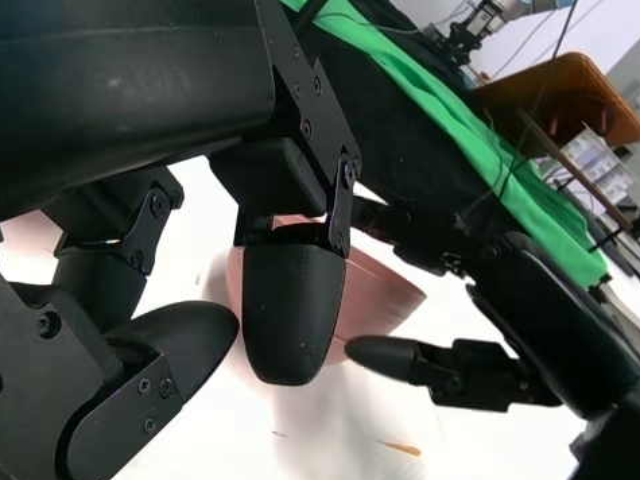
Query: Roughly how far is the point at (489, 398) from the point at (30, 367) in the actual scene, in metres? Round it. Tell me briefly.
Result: The straight-line distance between the point at (489, 398) and the point at (30, 367) is 0.24m.
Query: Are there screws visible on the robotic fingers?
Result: Yes, there are.
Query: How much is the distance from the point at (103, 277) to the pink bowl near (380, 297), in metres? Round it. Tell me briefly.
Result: The straight-line distance between the point at (103, 277) and the pink bowl near (380, 297) is 0.19m.
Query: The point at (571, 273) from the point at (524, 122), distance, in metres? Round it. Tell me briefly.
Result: Between the point at (571, 273) and the point at (524, 122), the distance is 0.32m.
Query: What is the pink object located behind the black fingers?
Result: It appears to be a bowl.
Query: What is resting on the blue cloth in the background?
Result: The cloth is green, not blue.
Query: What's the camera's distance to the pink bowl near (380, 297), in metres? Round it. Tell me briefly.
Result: The pink bowl near (380, 297) has a depth from the camera of 0.29m.
